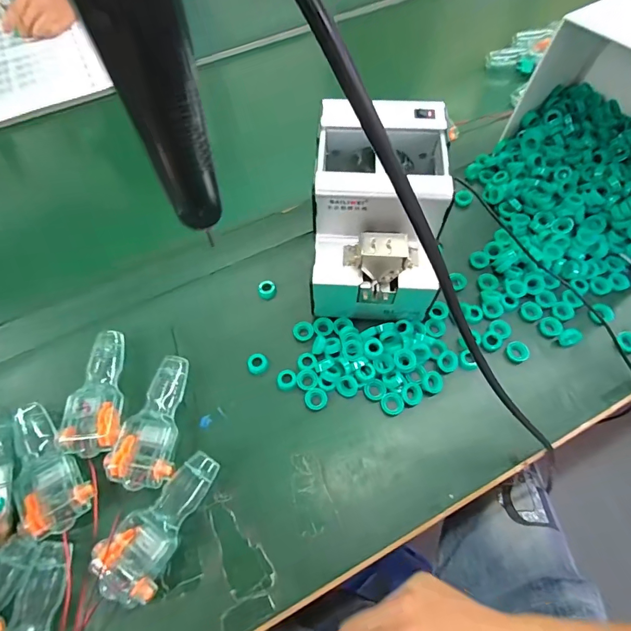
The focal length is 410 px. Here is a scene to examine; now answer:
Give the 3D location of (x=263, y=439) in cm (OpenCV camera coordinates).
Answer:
(-5.1, 12.1, 40.0)

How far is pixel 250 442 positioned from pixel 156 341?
0.158m

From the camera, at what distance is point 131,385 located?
1.393ft

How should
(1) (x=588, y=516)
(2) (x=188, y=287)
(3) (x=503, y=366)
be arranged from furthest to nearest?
1. (1) (x=588, y=516)
2. (2) (x=188, y=287)
3. (3) (x=503, y=366)

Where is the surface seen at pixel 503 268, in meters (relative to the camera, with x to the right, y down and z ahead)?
(0.222, -0.056, 0.480)

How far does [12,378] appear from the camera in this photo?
45.2 cm

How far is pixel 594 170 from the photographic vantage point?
0.493 m

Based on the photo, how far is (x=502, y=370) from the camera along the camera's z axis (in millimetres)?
432

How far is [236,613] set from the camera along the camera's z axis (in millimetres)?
334

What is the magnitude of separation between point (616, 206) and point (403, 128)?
11.22 inches

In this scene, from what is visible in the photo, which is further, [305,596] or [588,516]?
[588,516]

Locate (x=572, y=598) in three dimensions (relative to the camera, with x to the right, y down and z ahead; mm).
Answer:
(279, 307, 441)

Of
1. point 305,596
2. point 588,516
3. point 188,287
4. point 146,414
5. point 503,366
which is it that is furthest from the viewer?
point 588,516

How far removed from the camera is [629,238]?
1.564 feet

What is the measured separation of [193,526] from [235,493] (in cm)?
4.4

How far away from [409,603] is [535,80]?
0.554 m

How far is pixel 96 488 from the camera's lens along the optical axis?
0.371 metres

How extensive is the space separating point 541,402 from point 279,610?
12.25 inches

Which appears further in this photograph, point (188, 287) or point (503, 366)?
point (188, 287)

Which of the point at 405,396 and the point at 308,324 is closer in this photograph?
the point at 405,396

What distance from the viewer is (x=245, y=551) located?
35.6 cm

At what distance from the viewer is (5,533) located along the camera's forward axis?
1.138 ft

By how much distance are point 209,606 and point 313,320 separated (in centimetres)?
28.0
